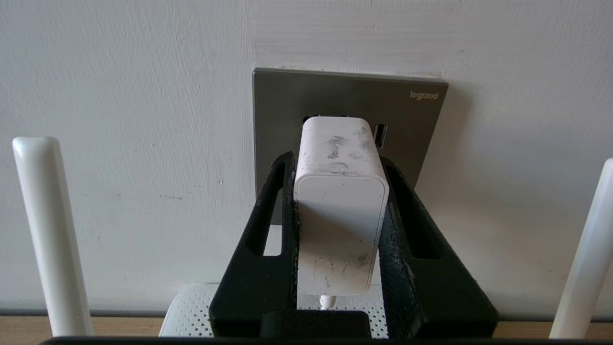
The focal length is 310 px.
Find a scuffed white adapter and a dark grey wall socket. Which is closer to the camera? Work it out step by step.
Scuffed white adapter: pixel (341, 191), depth ≈ 9.7 cm
Dark grey wall socket: pixel (297, 101), depth ≈ 14.3 cm
Compare the depths: 9.7 < 14.3
Closer to the camera: scuffed white adapter
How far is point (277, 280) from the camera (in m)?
0.073
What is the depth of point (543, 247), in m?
0.214
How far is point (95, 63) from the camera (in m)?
0.143
